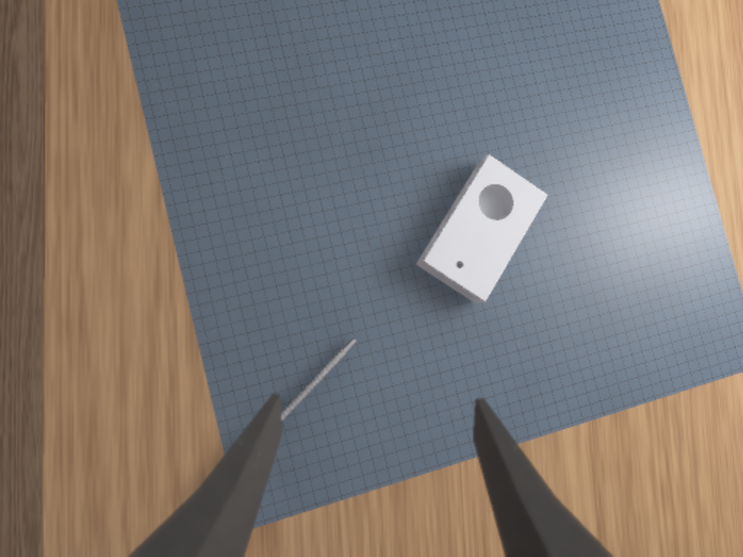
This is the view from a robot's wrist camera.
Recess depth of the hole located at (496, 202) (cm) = 1.4
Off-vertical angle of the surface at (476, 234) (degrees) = 90
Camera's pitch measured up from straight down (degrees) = 10
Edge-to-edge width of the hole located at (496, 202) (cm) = 2.5
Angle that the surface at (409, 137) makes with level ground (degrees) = 0
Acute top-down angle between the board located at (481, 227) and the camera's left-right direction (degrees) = 58
